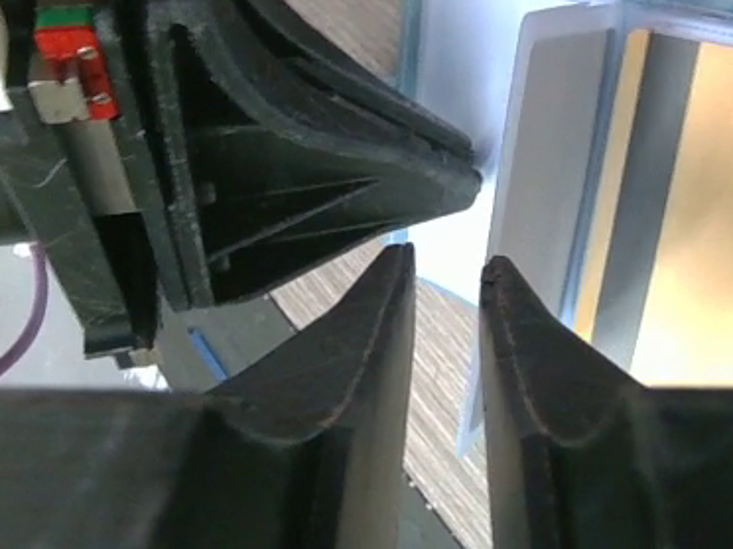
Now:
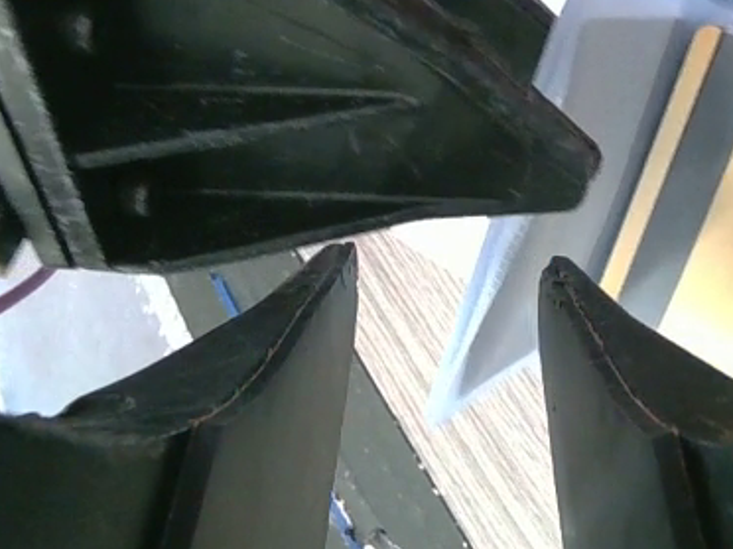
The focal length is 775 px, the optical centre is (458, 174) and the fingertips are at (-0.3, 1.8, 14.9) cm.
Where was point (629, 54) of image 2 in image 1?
[575, 65]
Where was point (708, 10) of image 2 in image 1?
[637, 16]
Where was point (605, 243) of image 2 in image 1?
[580, 249]
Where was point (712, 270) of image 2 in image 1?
[676, 268]
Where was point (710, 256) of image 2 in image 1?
[674, 250]
